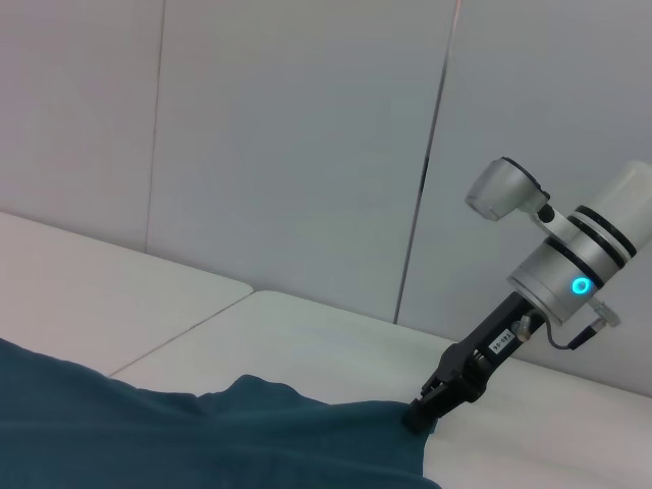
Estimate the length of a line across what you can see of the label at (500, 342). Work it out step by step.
Actual size ≈ 2.0 cm
Edges: (492, 350), (510, 333)
Size in the image = sqrt((510 - 492)^2 + (350 - 333)^2) = 25 px
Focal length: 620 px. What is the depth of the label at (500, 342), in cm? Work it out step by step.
Distance from the camera = focal length * actual size / size in the image = 620 * 2.0 / 25 = 49.6 cm
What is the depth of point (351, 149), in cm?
80.0
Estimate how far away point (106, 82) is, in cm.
90.4
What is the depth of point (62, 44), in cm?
91.3
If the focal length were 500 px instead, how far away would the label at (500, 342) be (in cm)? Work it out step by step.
Distance from the camera = focal length * actual size / size in the image = 500 * 2.0 / 25 = 40.0 cm
